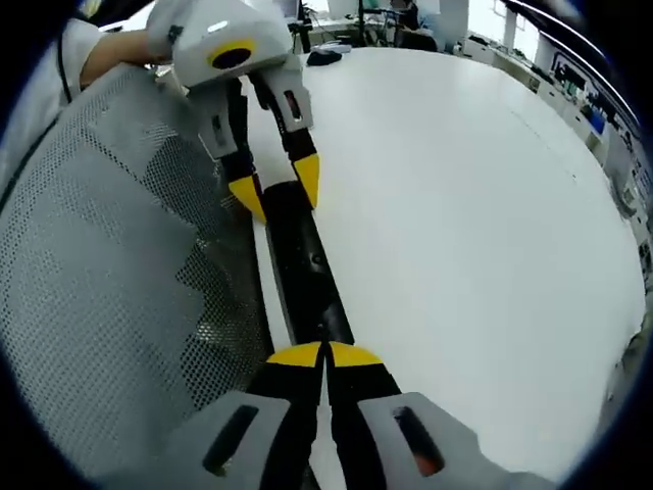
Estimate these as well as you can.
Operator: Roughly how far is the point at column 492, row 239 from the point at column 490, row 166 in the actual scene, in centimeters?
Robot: Around 11.7 cm
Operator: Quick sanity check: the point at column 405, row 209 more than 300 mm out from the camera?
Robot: No
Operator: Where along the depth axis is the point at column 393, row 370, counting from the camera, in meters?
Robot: Around 0.134 m
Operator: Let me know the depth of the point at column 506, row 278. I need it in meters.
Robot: Around 0.148 m
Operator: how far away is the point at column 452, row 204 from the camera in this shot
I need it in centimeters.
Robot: Around 18.8 cm
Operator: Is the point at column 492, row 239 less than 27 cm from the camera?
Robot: Yes
